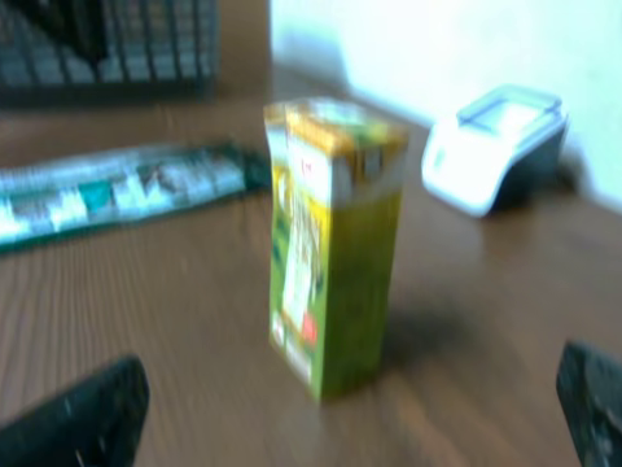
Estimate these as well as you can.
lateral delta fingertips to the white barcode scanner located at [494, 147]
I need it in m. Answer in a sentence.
To be in line with the white barcode scanner located at [494, 147], the fingertips should slide 0.130 m right.
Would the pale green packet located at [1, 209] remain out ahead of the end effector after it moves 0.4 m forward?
no
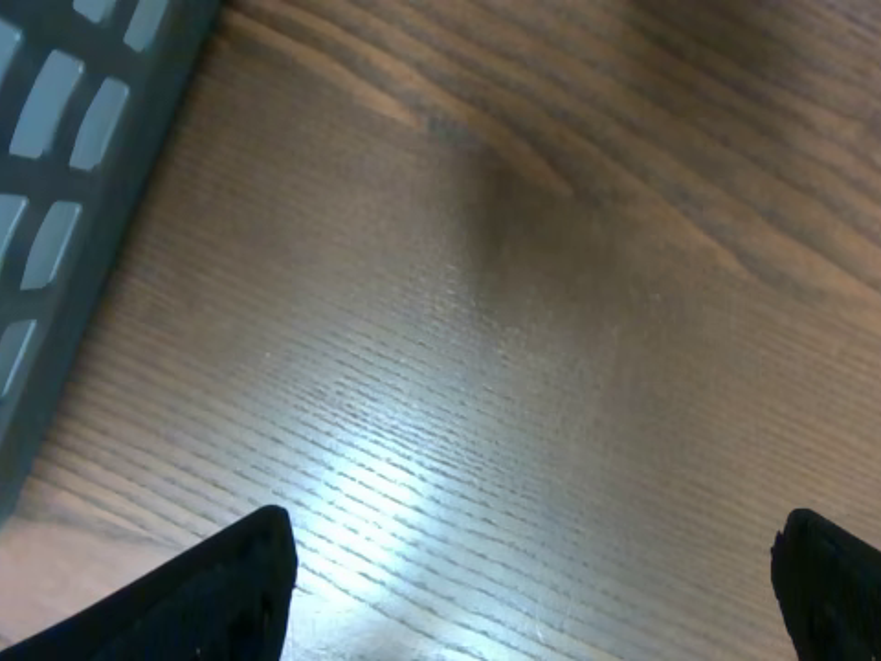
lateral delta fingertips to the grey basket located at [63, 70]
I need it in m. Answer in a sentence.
To be in line with the grey basket located at [63, 70], the fingertips should slide 0.110 m left.
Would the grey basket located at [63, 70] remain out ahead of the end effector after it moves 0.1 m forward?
no
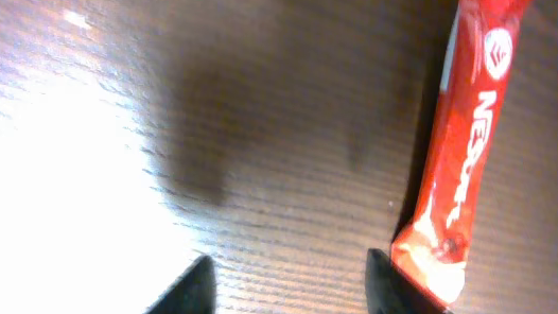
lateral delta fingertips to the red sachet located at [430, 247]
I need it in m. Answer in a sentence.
To be in line with the red sachet located at [430, 247], the fingertips should slide 0.056 m right.
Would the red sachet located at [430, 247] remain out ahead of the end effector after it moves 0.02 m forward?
yes
